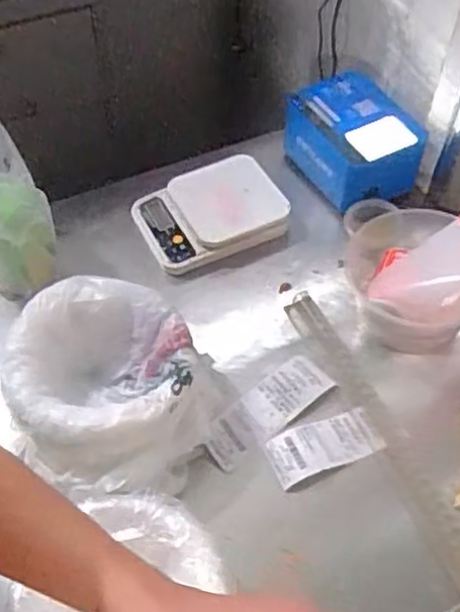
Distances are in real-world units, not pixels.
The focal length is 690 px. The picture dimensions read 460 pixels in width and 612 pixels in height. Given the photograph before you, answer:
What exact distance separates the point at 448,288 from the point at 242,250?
0.262m

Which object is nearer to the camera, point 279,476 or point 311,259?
point 279,476

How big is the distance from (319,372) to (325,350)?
3.2 cm

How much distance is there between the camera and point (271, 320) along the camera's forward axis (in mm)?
844

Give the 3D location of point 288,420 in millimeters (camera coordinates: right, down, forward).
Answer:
(64, 127, 760)

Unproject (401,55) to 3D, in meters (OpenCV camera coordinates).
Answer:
(0.221, -0.324, 0.954)

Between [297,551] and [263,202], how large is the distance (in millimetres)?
444

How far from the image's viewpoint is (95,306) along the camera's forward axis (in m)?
0.718

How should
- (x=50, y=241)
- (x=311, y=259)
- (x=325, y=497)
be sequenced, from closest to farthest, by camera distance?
(x=325, y=497) → (x=50, y=241) → (x=311, y=259)

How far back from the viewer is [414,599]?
2.150ft

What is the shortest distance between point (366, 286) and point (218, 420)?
9.95 inches

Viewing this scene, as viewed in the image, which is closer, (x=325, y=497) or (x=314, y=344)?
(x=325, y=497)

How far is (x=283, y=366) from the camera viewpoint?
0.790 m

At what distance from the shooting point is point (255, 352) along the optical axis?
2.742 ft

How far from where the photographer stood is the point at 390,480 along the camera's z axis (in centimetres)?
72.3

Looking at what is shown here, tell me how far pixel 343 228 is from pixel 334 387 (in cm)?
21.6

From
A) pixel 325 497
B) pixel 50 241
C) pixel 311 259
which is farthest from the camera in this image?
pixel 311 259

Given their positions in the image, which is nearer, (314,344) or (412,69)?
(314,344)

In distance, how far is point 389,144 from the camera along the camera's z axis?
908 millimetres

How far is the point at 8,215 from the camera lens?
73.2 cm

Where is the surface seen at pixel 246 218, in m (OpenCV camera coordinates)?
(0.019, -0.108, 0.891)

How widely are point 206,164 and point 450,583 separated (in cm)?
60.5

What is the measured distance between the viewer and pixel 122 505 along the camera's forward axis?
591mm
